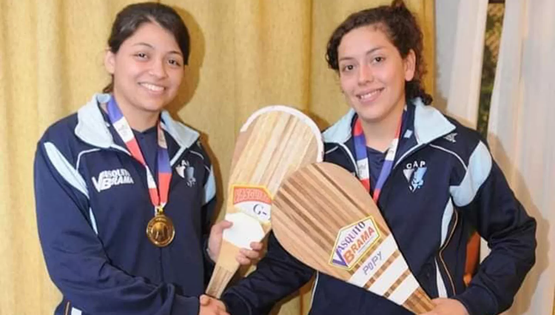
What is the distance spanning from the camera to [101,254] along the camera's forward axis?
1.33 metres

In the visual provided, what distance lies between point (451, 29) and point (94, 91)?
0.98 m

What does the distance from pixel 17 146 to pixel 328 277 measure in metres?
0.85

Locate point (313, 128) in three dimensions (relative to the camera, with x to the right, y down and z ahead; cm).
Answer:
(8, -6, 147)

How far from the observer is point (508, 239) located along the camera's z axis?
1395 millimetres

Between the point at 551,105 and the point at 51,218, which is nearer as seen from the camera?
the point at 51,218

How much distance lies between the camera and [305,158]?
146 centimetres

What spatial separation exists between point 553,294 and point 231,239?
930 millimetres

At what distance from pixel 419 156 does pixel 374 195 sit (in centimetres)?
12

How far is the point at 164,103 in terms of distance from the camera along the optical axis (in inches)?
58.2

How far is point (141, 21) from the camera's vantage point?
57.2 inches

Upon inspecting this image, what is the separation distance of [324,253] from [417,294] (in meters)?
0.20

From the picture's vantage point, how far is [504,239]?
140 cm

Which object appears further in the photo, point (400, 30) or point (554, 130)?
point (554, 130)

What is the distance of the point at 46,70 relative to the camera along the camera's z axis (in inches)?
64.6

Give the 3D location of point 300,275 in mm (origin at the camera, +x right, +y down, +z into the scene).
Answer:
(52, 270, 1538)

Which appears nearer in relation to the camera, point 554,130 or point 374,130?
point 374,130

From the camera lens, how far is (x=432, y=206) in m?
1.39

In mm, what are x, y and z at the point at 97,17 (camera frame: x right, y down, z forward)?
(-447, -348, 1658)

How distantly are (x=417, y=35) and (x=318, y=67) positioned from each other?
1.19 ft

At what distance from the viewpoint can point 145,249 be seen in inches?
55.6
